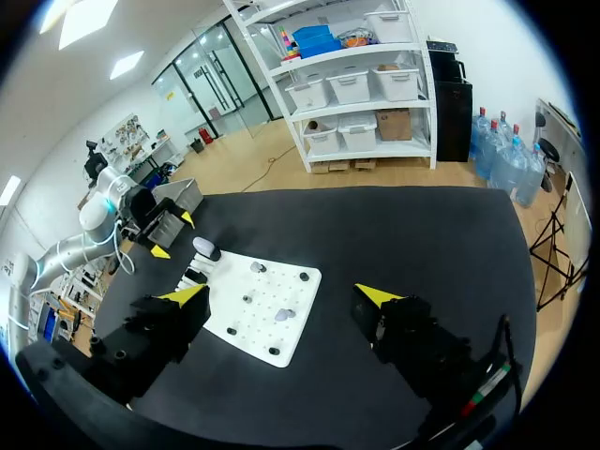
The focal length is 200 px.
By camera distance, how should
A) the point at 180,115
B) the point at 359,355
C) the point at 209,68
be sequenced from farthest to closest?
the point at 180,115 → the point at 209,68 → the point at 359,355

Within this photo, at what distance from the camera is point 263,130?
3.237 metres

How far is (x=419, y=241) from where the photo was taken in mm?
259

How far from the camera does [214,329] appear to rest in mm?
282

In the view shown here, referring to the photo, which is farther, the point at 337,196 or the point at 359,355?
the point at 337,196

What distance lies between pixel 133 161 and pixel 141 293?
4.056 m

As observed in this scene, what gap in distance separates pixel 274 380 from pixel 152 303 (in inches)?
9.25

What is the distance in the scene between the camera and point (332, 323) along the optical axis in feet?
0.775

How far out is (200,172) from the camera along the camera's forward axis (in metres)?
3.064

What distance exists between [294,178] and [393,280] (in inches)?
67.60

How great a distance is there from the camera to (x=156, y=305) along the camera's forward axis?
6.3cm

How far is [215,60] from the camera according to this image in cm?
212.8

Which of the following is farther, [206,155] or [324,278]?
[206,155]

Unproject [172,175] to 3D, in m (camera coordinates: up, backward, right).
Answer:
(0.931, -3.727, -2.492)

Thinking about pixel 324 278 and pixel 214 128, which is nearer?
pixel 324 278

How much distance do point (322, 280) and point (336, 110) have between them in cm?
135.1

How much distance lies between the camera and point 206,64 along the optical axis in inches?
109.54

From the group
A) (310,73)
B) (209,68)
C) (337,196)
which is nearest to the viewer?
(337,196)

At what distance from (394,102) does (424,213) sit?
1184mm

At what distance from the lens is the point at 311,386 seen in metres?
0.183

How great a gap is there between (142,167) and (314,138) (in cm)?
368.8

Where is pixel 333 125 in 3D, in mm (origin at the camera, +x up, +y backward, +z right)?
(768, -1473, 372)

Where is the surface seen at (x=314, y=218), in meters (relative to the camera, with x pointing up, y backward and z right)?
(-0.001, -0.379, 0.051)
